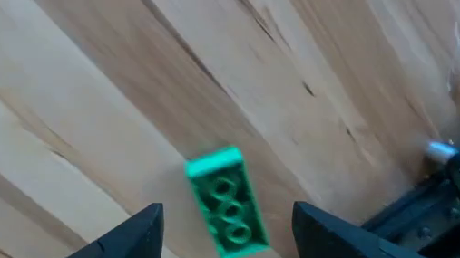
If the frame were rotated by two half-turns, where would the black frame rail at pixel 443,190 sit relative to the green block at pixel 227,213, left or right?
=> right
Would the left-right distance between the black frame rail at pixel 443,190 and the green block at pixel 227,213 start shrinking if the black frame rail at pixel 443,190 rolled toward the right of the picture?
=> no
